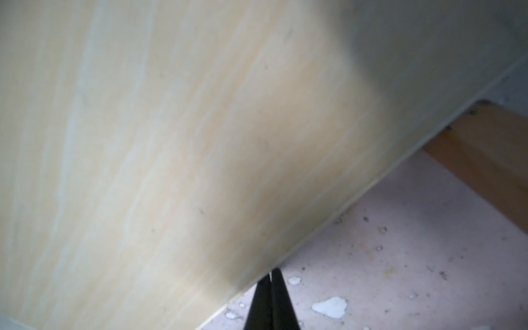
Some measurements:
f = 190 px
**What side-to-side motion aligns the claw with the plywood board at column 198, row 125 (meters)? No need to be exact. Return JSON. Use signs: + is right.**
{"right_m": -0.02}

